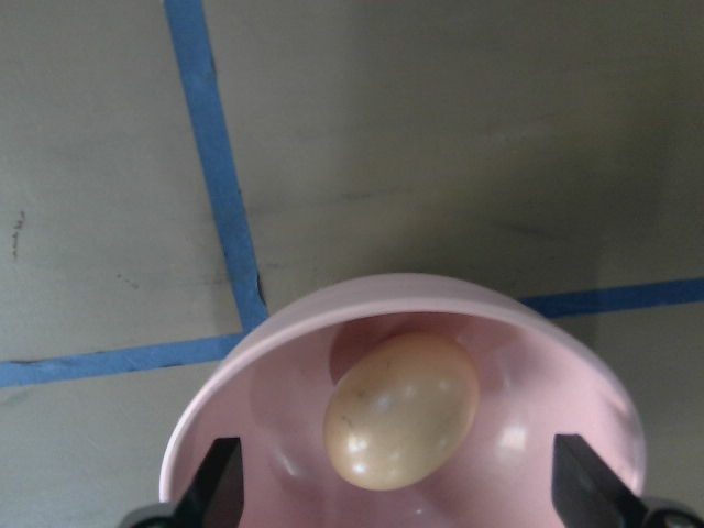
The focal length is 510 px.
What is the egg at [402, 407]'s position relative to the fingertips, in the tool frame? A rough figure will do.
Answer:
0 cm to the right / 1 cm up / 1 cm forward
